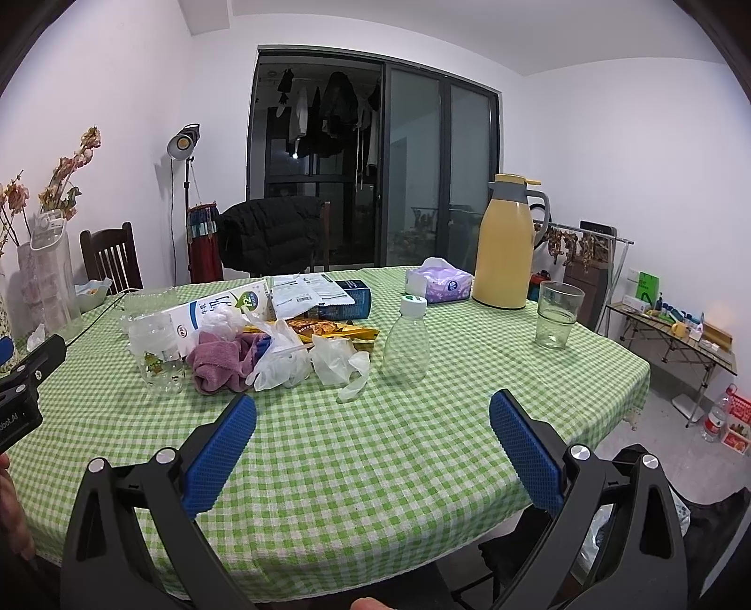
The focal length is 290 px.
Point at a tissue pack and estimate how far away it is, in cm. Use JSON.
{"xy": [436, 280], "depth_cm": 61.1}
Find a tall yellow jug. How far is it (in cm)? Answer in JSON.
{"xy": [507, 244], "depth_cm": 57.9}
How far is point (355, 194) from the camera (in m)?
3.46
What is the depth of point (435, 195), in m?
2.40
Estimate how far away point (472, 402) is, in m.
0.31
